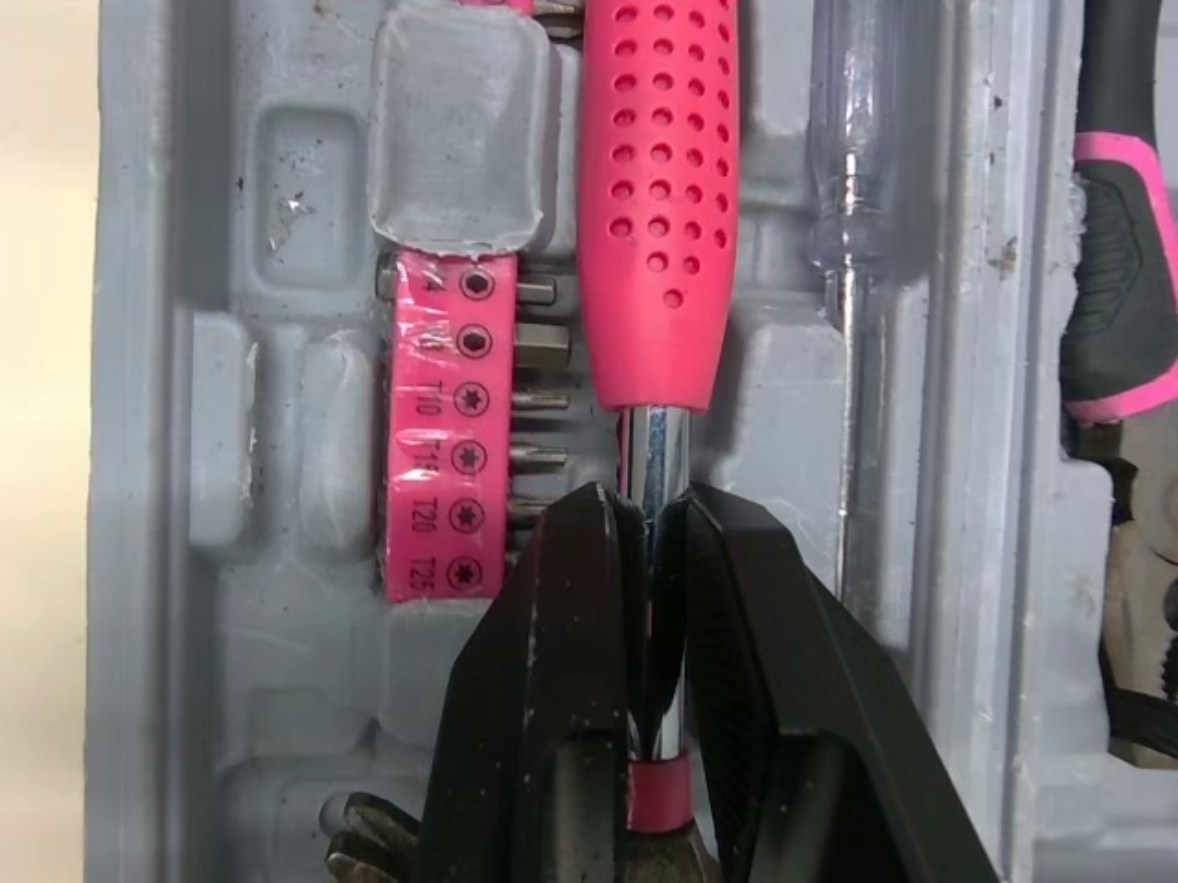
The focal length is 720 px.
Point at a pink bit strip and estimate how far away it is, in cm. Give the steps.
Position in the image: (446, 442)
Edge pixels: (441, 599), (456, 257)
Apparent size = √((456 − 441)² + (599 − 257)²) = 342 px
Actual size ≈ 4.5 cm
Depth = focal length × actual size ÷ apparent size = 720 × 4.5 ÷ 342 = 9.5 cm
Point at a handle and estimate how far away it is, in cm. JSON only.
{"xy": [658, 183], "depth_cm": 9.3}
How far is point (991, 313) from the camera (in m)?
0.103
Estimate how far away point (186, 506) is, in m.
0.088
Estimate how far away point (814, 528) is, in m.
0.103
